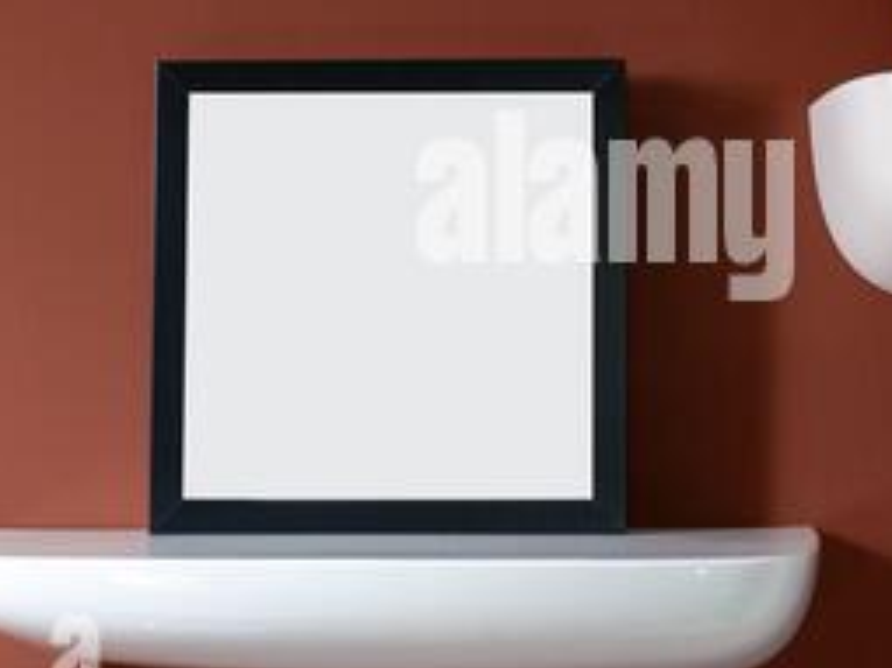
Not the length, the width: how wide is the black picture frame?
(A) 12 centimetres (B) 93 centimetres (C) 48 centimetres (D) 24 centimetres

D

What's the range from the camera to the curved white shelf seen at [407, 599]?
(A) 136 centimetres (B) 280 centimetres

A

